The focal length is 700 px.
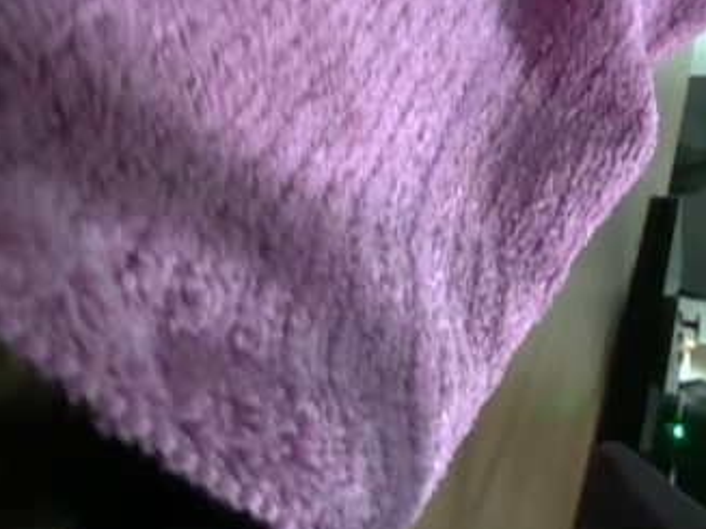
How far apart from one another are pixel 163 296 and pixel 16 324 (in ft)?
0.065

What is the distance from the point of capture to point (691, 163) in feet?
5.838

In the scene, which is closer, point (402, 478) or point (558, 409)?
point (402, 478)

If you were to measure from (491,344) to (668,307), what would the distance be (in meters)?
0.318

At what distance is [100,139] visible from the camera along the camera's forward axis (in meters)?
0.080

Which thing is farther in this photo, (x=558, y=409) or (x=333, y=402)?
(x=558, y=409)

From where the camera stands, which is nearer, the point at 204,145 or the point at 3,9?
the point at 3,9

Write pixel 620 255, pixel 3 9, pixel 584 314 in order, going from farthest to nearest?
pixel 620 255 > pixel 584 314 > pixel 3 9

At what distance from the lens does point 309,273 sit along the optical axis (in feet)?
0.360

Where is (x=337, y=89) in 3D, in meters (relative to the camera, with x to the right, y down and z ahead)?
(-0.002, -0.029, 0.116)

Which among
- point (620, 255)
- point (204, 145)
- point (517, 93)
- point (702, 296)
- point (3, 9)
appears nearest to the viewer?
point (3, 9)

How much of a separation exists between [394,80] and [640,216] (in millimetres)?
375

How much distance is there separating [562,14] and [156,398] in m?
0.128

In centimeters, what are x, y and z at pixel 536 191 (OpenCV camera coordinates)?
(4.0, -1.6, 15.1)

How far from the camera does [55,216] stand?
2.98 inches

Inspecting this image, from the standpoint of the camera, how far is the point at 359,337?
0.386 feet

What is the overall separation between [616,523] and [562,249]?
82 mm

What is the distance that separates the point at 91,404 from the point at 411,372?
62mm

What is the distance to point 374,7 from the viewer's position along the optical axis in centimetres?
12.4

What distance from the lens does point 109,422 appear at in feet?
0.265

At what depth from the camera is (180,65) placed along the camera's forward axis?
8.7cm

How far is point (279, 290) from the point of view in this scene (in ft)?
0.343

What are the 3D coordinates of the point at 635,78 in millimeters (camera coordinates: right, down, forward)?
(65, -43, 156)
